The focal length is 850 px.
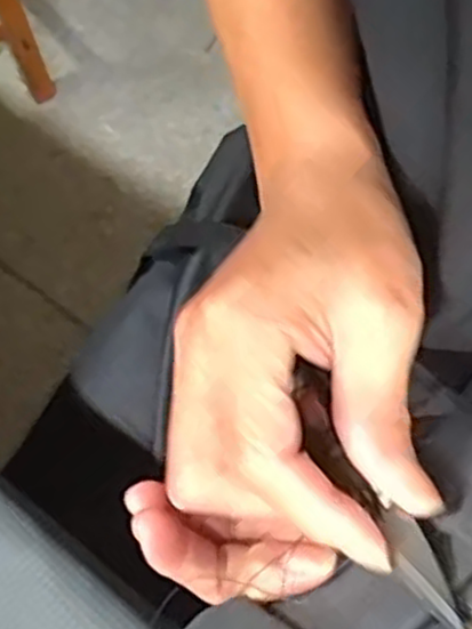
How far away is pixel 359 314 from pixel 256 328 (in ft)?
0.10

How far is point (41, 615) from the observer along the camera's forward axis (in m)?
0.33

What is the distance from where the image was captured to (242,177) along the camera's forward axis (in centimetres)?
47.8

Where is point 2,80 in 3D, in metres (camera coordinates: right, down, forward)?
(-0.383, -0.385, 1.341)

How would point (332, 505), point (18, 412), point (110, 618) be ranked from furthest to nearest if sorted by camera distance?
1. point (18, 412)
2. point (110, 618)
3. point (332, 505)

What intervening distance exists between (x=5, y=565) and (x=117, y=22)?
128.9 centimetres

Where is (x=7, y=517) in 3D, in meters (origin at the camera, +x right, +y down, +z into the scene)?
(-0.093, 0.083, 0.341)

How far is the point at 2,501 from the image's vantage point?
344 mm

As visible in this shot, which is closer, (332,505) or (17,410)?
(332,505)

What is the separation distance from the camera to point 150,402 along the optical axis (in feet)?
1.58

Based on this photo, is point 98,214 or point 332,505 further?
point 98,214

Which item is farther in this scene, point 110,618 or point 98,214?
point 98,214

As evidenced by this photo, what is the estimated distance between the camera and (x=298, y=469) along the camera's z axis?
0.22 meters

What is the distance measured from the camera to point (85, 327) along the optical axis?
132.0cm

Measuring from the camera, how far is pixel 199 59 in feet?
4.71

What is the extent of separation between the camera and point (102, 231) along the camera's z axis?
1328 mm

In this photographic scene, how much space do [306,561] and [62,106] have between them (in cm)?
122.1

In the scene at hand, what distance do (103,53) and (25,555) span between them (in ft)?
4.03

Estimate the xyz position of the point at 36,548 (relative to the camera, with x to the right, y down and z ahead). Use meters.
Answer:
(-0.081, 0.094, 0.340)

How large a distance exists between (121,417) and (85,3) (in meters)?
1.17

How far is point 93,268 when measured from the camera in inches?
52.33

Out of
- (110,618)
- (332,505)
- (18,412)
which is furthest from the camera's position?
(18,412)

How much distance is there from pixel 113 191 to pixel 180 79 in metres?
0.24
